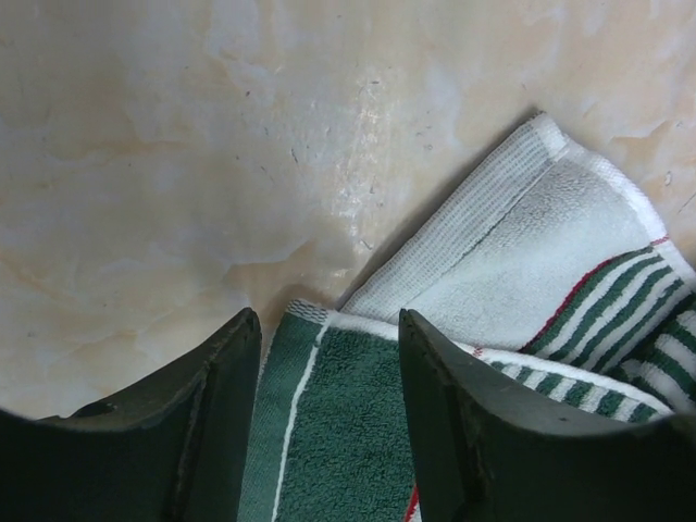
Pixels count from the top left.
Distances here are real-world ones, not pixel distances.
distance between the point at (395, 437) and the point at (250, 199): 4.5 in
estimated depth of the point at (247, 52): 4.8 in
the point at (126, 179) range from camera: 4.9 in
Euclidean distance the point at (266, 409) to the point at (126, 179): 3.6 in
closer to camera (the point at (65, 115) vs the point at (250, 199)): the point at (65, 115)
